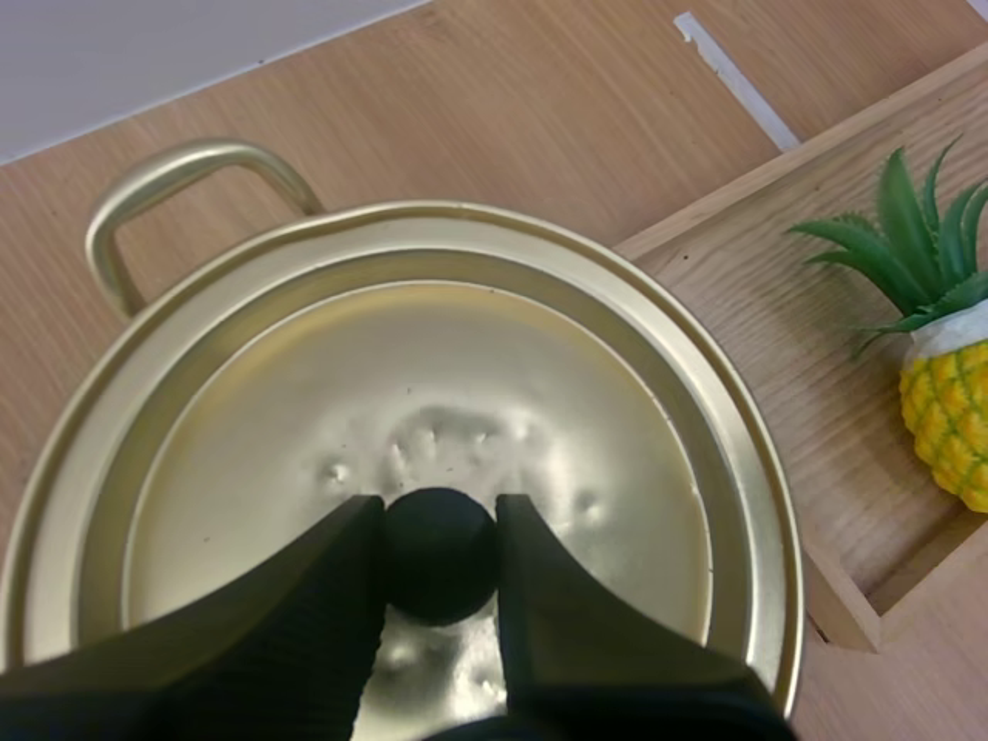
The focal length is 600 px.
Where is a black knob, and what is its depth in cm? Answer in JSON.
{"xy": [439, 554], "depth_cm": 11.2}
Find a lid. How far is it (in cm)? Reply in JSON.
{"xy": [462, 371], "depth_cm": 14.8}
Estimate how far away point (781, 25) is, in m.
0.297
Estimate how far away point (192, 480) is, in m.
0.135
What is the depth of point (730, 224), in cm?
24.7
